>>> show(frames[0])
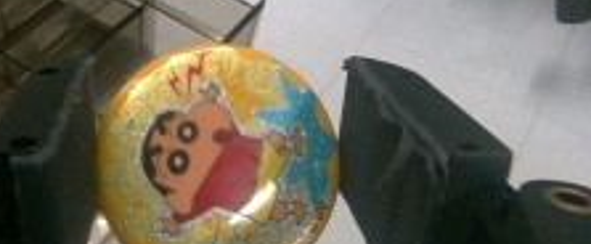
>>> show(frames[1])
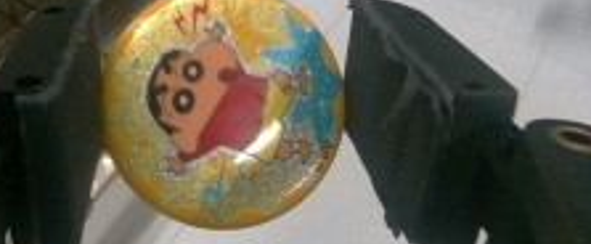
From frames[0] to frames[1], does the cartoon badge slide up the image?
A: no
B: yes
B
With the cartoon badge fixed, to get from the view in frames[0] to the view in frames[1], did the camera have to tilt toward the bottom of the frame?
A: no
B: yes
B
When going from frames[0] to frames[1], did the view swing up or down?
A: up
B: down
B
